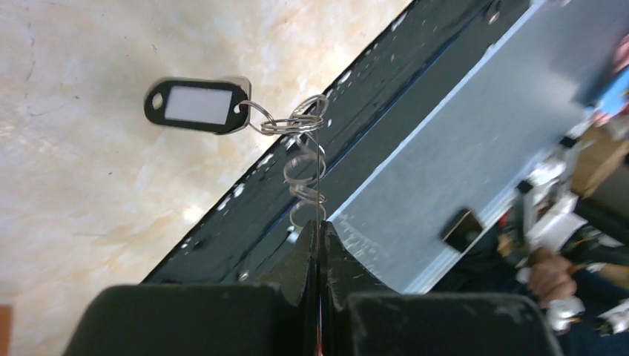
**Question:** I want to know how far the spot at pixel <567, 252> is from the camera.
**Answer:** The spot at pixel <567, 252> sits about 811 mm away.

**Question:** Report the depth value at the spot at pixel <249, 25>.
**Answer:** The depth is 196 mm.

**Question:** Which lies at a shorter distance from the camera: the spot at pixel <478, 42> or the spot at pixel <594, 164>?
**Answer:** The spot at pixel <478, 42>.

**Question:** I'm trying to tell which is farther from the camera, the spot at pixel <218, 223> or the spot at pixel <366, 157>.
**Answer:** Farther: the spot at pixel <366, 157>

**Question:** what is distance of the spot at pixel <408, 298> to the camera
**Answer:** Somewhere near 33 mm.

